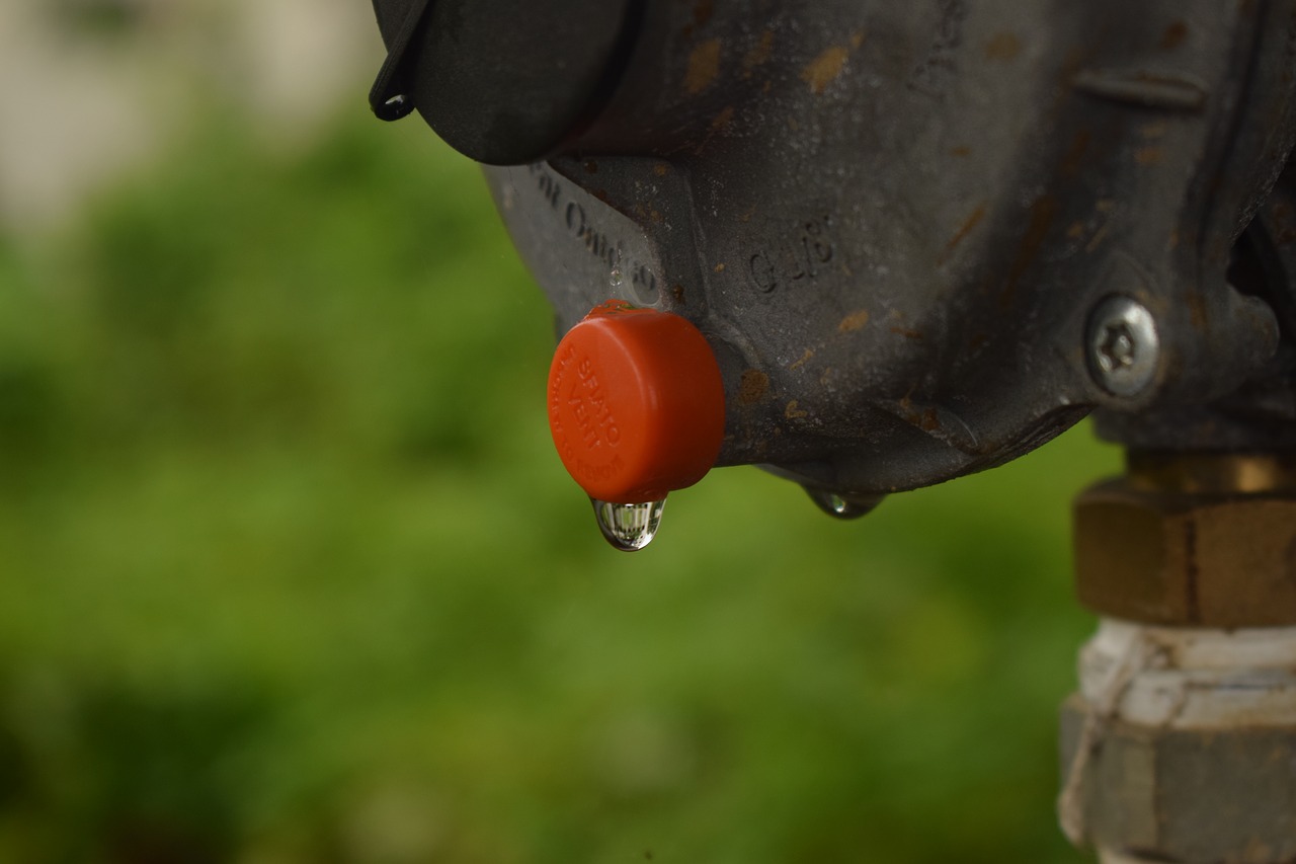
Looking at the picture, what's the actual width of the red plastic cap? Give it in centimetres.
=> roughly 1.9cm
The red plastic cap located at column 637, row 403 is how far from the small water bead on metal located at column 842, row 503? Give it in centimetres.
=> roughly 4.0cm
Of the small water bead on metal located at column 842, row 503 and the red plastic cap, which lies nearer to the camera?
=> the red plastic cap
